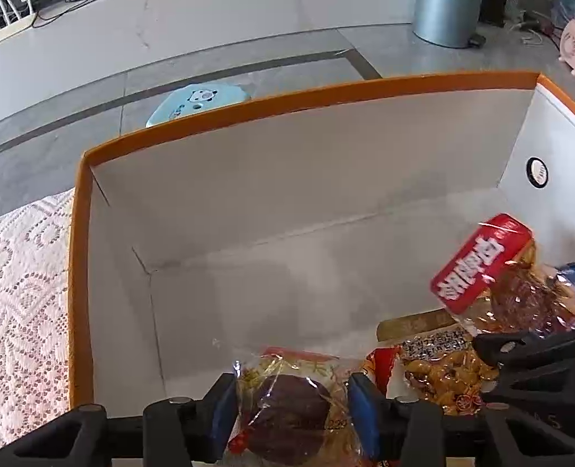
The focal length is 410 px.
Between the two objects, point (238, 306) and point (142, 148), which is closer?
point (142, 148)

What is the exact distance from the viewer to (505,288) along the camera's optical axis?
202mm

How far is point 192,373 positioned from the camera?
23.3 cm

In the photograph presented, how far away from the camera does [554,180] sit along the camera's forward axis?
0.245 metres

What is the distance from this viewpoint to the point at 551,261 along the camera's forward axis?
264mm

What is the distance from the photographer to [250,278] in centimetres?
27.1

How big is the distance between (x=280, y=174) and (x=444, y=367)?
0.145 metres

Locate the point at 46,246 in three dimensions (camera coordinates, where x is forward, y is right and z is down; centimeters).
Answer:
(30.7, -20.4, 0.6)

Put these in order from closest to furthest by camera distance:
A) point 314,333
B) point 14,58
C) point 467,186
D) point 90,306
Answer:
point 90,306
point 314,333
point 467,186
point 14,58

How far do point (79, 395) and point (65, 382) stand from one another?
145mm

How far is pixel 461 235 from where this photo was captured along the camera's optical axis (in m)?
0.282

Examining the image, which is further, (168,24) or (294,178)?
(168,24)

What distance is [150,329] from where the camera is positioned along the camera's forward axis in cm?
24.2

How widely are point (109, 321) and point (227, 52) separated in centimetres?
135.8

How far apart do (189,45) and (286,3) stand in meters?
0.369

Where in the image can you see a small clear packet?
(289,414)

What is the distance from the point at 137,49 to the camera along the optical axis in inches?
50.88

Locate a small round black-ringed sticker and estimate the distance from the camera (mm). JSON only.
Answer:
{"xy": [538, 172], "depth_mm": 260}

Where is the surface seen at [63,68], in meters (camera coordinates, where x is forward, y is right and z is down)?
(1.236, -0.793, -0.613)
